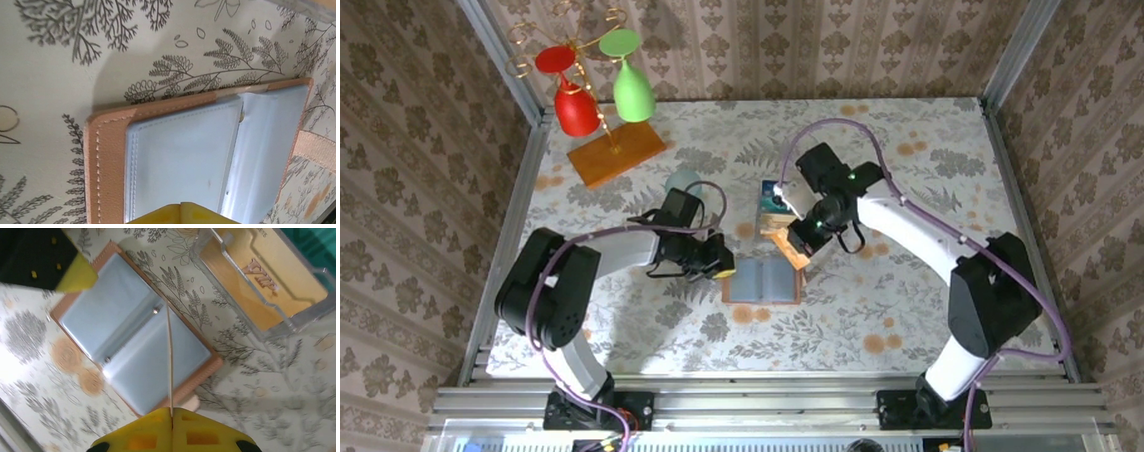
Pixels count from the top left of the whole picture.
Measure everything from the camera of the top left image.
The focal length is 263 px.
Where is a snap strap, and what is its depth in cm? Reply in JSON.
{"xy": [327, 151], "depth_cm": 18.7}
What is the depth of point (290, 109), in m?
0.16
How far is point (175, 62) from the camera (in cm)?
9.7
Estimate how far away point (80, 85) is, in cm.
7.6
